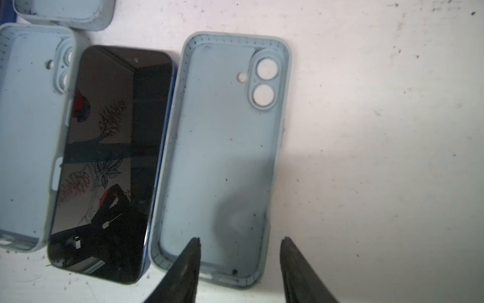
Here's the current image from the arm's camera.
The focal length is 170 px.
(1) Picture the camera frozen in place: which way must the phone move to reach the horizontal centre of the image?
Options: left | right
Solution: right
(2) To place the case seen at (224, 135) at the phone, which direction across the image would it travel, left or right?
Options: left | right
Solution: left
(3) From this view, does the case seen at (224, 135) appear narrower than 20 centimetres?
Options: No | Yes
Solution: Yes
